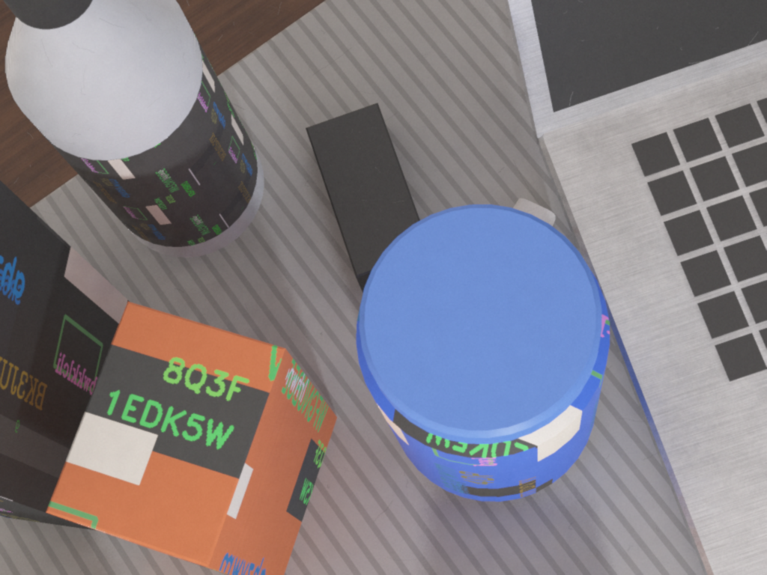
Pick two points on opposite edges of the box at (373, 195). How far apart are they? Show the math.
Real size: about 3.3 cm
Edge pixels: (333, 209), (406, 185)
Size in the image = sqrt((406 - 333)^2 + (209 - 185)^2) = 77 px
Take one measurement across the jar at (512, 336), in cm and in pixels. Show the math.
Real size: about 8.4 cm
Edge pixels: (381, 412), (599, 286)
Size in the image = sqrt((599 - 381)^2 + (412 - 286)^2) = 252 px
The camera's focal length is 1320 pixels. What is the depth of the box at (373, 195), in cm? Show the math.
Distance from the camera = focal length * real size / size in the image = 1320 * 3.3 / 77 = 56.6 cm
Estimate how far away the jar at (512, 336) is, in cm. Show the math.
Distance from the camera = focal length * real size / size in the image = 1320 * 8.4 / 252 = 44.0 cm
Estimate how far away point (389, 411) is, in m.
0.44
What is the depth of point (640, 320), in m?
0.55
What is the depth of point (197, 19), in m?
1.48
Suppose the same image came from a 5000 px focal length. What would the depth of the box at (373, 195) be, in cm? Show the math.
Distance from the camera = focal length * real size / size in the image = 5000 * 3.3 / 77 = 214.3 cm
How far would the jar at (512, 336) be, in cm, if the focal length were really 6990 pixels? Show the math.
Distance from the camera = focal length * real size / size in the image = 6990 * 8.4 / 252 = 233.0 cm
